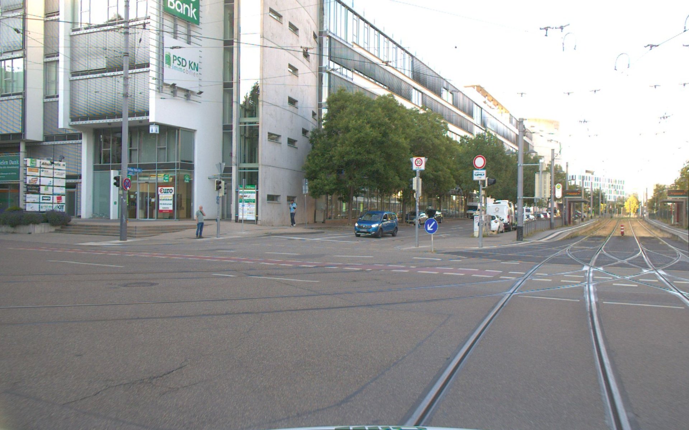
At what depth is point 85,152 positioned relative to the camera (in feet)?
147

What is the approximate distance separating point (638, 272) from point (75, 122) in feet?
131

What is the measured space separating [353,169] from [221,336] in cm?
4009

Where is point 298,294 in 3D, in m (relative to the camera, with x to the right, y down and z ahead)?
(-1.04, 1.57, 11.58)

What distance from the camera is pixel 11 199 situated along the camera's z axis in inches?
1939

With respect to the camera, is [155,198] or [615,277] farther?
[155,198]

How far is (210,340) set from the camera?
23.7ft

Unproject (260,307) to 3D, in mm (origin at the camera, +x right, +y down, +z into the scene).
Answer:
(-1496, 1537, 9655)

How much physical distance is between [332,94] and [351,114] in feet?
36.1

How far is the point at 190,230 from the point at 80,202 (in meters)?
14.7

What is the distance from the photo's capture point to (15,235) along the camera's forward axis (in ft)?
111

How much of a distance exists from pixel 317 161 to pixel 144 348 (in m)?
38.7

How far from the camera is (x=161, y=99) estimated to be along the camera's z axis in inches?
1550

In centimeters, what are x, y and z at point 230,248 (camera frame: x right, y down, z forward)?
(-572, 168, 2780)

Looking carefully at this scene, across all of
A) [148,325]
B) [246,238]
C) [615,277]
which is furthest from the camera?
[246,238]

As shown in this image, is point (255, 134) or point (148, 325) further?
point (255, 134)

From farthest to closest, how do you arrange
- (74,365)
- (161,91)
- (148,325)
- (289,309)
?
(161,91)
(289,309)
(148,325)
(74,365)

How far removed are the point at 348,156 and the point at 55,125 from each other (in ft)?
79.8

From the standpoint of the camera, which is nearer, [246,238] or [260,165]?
[246,238]

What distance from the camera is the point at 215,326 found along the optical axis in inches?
317

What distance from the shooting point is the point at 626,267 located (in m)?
18.1

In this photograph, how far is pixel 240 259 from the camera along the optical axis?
20.8 meters

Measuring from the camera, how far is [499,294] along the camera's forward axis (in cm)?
1173
